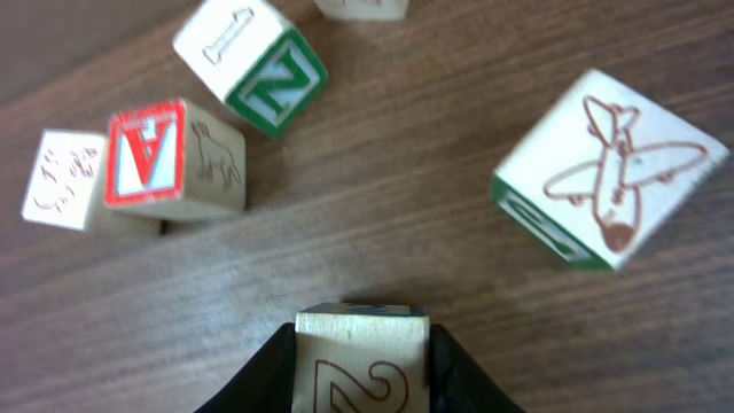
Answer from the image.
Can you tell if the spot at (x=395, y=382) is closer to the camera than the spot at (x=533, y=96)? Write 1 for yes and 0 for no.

1

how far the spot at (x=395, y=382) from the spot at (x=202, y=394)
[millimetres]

~79 mm

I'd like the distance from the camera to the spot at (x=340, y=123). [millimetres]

~125 mm

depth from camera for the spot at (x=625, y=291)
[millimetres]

~93 mm

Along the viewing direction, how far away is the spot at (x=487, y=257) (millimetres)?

~105 mm

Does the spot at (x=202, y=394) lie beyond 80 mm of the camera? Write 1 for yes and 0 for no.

1

